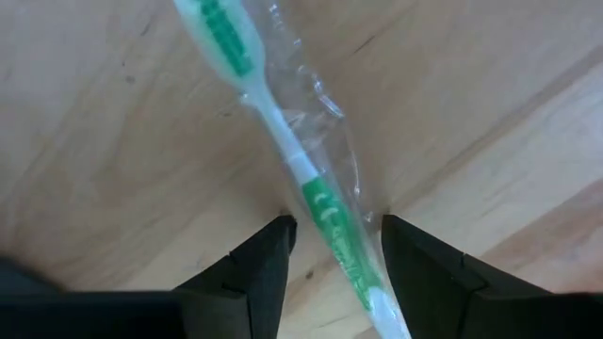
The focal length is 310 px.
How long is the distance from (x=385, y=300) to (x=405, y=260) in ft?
0.142

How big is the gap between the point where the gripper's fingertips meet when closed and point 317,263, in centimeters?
1.5

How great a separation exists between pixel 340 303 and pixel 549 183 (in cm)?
8.7

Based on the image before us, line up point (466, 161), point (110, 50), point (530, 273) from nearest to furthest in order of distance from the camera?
point (110, 50) → point (466, 161) → point (530, 273)

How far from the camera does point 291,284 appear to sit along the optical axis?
116mm

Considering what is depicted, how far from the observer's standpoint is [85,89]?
0.252 ft

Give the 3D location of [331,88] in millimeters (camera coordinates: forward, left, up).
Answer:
(81, -7, 22)

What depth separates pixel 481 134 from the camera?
9.1 cm

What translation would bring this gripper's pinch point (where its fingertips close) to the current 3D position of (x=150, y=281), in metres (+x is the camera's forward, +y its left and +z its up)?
(0.000, 0.066, -0.020)

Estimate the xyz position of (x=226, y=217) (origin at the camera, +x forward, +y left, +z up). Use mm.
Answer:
(99, 25, -14)

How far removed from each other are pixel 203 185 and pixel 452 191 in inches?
3.15

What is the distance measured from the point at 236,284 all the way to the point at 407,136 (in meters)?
0.062

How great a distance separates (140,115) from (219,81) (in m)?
0.023

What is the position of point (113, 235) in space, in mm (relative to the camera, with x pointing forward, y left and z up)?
(99, 62, -21)

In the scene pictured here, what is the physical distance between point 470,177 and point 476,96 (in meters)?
0.027

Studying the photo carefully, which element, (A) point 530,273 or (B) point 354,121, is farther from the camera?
(A) point 530,273

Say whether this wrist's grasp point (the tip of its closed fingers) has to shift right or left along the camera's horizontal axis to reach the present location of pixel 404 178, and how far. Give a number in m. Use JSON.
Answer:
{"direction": "right", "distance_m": 0.022}

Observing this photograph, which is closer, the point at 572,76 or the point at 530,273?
the point at 572,76

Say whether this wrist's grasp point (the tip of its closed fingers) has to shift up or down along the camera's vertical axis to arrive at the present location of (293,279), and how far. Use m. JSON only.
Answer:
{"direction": "down", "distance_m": 0.021}

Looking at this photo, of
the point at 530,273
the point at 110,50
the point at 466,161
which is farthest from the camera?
the point at 530,273

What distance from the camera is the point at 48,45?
7.1 centimetres

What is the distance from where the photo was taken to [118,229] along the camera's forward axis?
0.322 ft

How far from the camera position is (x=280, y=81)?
79 mm

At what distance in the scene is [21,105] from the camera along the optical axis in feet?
0.254

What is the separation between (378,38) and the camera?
0.249 ft

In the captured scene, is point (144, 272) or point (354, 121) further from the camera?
point (144, 272)

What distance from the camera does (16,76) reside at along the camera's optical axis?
0.074 m
